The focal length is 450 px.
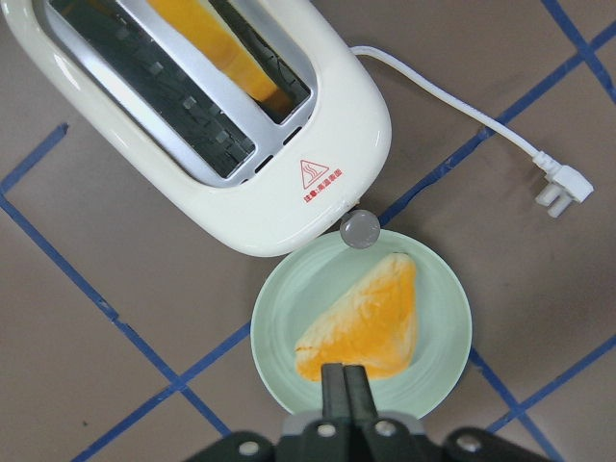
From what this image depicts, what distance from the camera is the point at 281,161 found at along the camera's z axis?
23.7 cm

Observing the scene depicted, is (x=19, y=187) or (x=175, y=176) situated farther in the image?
(x=19, y=187)

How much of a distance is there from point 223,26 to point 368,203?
0.245 meters

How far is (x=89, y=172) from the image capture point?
39.7 cm

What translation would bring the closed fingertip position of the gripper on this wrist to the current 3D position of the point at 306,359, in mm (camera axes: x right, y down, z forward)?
(-15, 54, 230)

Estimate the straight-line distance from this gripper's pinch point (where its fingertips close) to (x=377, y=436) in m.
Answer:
0.051

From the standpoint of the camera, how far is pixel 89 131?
391 mm

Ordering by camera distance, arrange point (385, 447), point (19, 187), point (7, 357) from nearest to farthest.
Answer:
1. point (385, 447)
2. point (19, 187)
3. point (7, 357)

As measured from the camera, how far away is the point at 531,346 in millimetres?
422

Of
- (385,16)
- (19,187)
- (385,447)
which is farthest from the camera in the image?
(19,187)

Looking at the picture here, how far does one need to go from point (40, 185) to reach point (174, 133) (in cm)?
23.3

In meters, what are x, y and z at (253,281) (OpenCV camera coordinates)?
(-0.052, 0.047, 0.415)

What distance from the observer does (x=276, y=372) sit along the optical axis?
41.5 cm

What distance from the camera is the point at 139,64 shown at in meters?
0.264

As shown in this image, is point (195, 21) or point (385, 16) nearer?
point (195, 21)

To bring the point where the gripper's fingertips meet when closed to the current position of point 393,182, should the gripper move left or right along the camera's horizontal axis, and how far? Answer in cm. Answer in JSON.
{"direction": "right", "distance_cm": 6.2}

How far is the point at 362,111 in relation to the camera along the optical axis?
233 mm

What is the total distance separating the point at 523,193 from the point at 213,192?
28.6cm

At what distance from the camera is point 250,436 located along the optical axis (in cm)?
10.8

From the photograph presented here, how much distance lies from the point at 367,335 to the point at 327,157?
0.186m

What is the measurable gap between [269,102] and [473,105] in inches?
8.44

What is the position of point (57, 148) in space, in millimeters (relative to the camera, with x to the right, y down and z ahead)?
(-223, -73, 394)

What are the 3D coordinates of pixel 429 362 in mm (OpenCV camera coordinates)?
(111, 122, 416)

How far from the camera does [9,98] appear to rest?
15.22 inches

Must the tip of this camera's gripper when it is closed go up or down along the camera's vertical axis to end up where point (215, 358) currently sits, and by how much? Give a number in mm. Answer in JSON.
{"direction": "down", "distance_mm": 65}

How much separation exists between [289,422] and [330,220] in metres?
0.129
